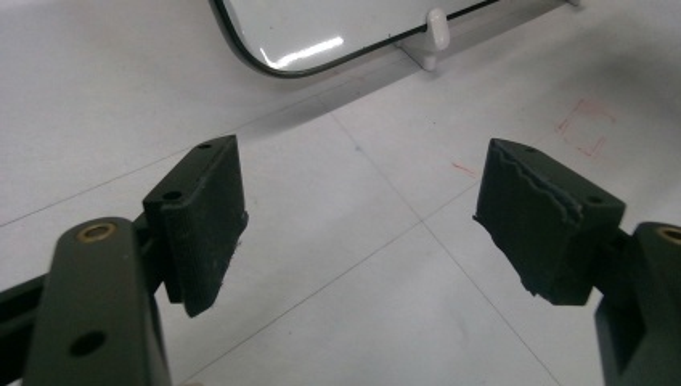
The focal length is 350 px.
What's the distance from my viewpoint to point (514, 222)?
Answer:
9.1 cm.
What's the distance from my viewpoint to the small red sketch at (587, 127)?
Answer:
21.5 cm.
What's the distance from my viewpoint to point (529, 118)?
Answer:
21.2 cm.
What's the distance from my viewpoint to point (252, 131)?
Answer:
18.0 cm.
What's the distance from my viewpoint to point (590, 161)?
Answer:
20.2 cm.
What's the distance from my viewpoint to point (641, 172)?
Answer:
20.3 cm.
